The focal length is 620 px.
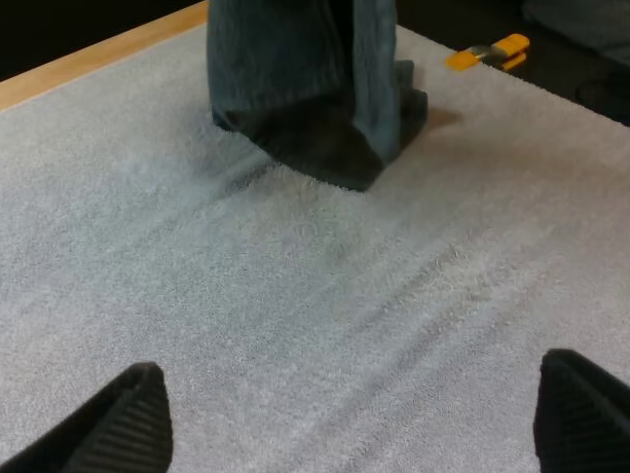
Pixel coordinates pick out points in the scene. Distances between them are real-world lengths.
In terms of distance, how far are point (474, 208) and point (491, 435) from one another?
0.679 ft

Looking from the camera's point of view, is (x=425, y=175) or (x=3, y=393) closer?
(x=3, y=393)

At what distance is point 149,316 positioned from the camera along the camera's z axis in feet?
1.50

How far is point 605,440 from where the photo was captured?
0.259 feet

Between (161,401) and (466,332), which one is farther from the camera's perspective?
(466,332)

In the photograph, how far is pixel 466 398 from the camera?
41.0cm

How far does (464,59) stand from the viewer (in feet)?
2.35

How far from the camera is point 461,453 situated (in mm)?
384

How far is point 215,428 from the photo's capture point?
39.5 centimetres

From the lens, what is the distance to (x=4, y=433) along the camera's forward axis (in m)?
0.39

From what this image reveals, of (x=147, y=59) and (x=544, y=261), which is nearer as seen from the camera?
(x=544, y=261)

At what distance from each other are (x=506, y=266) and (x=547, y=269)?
0.03 m

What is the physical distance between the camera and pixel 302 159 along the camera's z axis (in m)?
0.57

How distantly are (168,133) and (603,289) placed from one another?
408 mm

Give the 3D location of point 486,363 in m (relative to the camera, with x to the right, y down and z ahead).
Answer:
(0.118, 0.087, 0.428)

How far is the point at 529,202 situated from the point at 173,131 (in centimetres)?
33.7

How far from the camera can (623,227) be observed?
520 millimetres

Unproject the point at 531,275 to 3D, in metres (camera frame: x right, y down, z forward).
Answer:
(0.168, 0.030, 0.483)

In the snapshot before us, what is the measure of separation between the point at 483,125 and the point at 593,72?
0.21 m

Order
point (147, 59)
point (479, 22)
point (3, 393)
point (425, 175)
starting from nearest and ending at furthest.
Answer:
point (3, 393)
point (425, 175)
point (147, 59)
point (479, 22)

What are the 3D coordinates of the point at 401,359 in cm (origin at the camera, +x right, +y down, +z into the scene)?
(6.0, 8.5, 43.0)

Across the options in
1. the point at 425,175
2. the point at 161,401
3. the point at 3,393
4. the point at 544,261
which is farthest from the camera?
the point at 425,175

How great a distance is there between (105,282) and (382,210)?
23.0 centimetres
